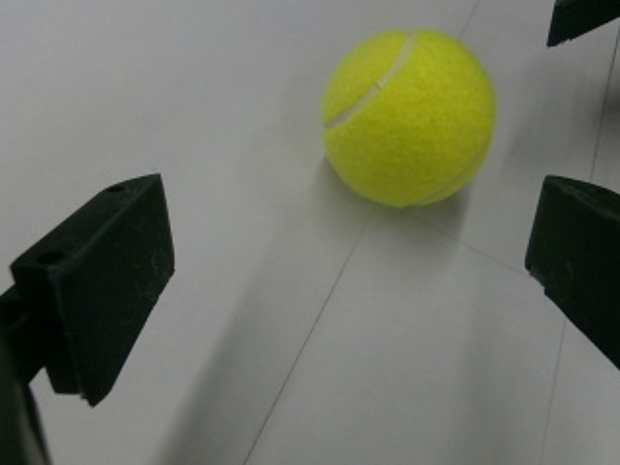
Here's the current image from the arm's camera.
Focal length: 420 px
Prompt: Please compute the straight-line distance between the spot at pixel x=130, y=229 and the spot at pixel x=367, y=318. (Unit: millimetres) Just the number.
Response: 101

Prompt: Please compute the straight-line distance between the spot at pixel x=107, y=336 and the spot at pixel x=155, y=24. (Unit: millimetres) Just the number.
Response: 197

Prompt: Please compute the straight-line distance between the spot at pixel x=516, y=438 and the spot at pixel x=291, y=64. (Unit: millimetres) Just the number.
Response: 196

